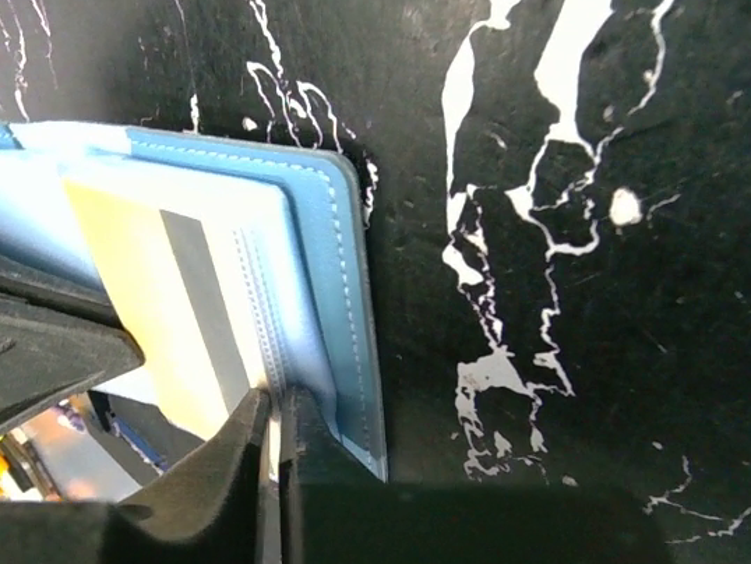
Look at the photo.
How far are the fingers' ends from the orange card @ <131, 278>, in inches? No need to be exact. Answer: 2
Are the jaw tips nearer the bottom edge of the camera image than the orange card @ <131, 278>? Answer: yes
